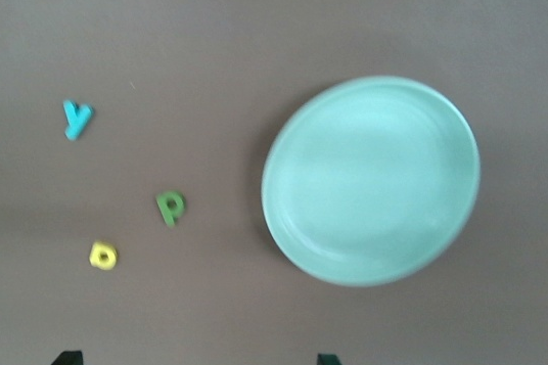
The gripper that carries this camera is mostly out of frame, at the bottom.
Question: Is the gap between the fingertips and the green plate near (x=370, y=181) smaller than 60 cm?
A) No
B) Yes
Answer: B) Yes

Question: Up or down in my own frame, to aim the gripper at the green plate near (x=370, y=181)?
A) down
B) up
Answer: B) up

